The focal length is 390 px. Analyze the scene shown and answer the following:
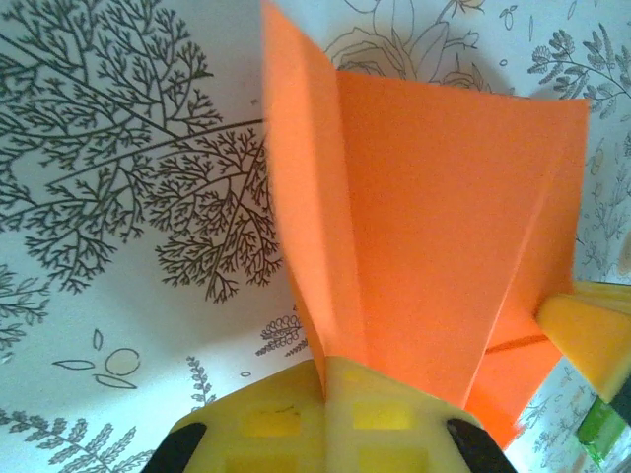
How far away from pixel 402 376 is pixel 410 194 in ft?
0.234

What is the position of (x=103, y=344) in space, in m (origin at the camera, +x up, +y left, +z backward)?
(-0.024, 0.049, -0.086)

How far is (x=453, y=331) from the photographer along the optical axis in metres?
0.154

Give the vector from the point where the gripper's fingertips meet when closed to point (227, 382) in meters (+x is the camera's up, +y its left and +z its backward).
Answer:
(-0.006, 0.027, -0.013)

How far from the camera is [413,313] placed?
5.58 inches

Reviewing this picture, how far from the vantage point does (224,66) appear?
0.085 metres

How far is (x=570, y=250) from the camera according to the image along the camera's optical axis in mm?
189

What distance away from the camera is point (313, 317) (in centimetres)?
11.0

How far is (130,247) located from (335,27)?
7.3cm

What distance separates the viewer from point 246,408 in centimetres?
7.0

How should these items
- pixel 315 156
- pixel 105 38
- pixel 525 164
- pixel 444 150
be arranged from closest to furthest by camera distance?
1. pixel 105 38
2. pixel 315 156
3. pixel 444 150
4. pixel 525 164

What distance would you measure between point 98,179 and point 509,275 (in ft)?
0.511

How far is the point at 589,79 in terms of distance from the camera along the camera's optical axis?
0.571ft

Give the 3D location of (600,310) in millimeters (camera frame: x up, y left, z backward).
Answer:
(-28, -108, -145)

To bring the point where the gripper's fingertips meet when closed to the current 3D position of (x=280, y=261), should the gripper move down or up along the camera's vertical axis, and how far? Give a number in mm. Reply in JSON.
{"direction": "up", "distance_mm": 28}

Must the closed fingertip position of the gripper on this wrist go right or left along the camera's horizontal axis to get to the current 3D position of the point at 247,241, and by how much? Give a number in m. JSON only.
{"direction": "left", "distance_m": 0.020}

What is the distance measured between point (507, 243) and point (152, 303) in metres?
0.135

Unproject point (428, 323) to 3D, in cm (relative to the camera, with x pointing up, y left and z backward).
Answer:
(-3.3, -4.2, -14.7)

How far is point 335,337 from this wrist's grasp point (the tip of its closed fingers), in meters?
0.024

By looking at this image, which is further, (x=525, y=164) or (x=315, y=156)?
(x=525, y=164)

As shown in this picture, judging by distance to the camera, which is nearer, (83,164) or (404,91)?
(83,164)

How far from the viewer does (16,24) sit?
0.065 metres

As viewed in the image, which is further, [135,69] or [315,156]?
[315,156]

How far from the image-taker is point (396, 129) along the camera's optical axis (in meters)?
0.115

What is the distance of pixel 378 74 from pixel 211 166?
2.15 inches

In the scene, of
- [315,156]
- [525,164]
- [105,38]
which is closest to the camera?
[105,38]

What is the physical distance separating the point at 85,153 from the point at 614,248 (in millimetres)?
296
